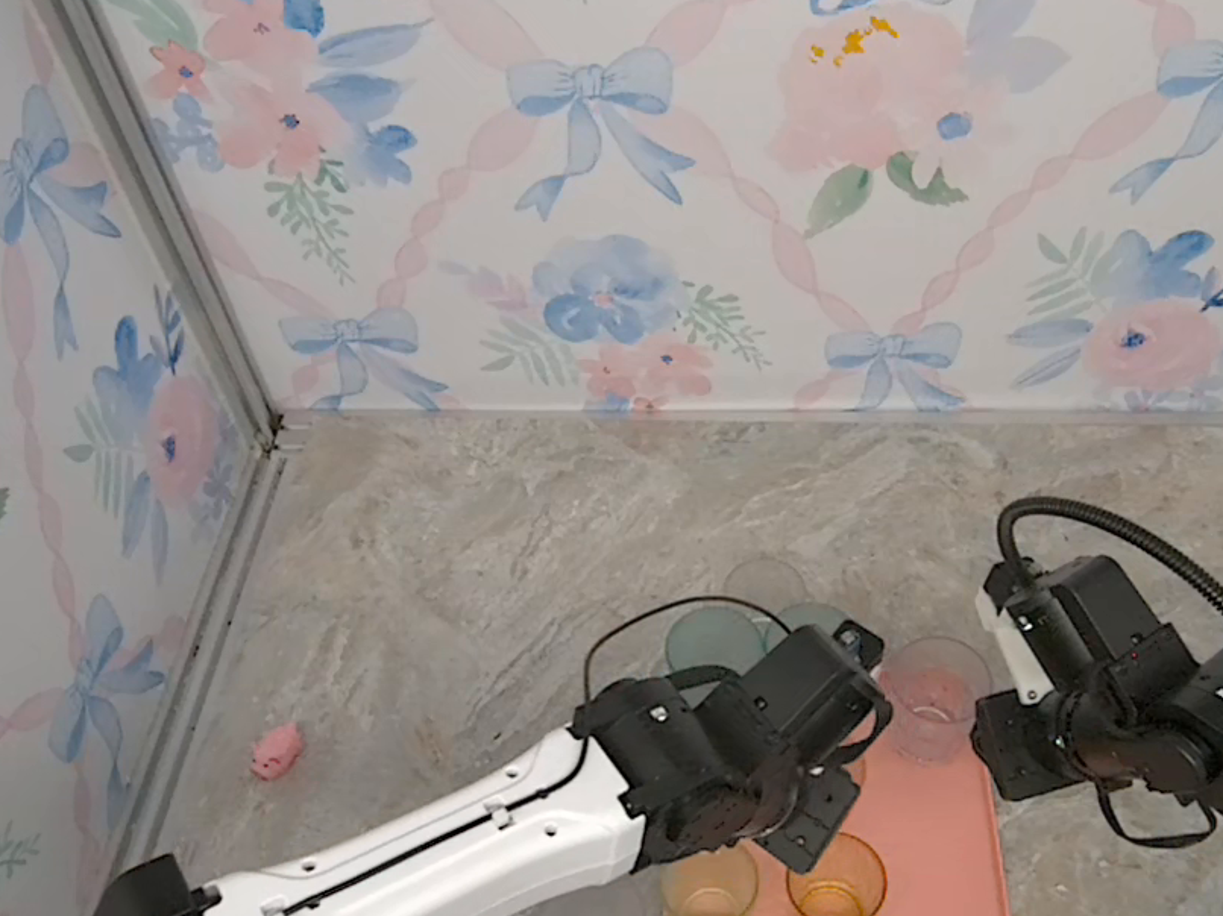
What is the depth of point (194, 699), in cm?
104.0
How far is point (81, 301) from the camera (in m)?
0.934
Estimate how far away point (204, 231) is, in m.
1.099
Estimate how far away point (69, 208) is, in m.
0.940
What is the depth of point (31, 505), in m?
0.876
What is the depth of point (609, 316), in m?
1.194
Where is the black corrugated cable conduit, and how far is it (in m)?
(1147, 549), 0.564 m
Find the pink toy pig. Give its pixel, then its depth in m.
(272, 756), 0.956 m
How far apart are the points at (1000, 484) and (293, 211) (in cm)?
75.7
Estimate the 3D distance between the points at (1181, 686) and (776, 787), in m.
0.220
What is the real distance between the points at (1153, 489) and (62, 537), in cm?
102.5
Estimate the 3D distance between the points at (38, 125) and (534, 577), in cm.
55.3
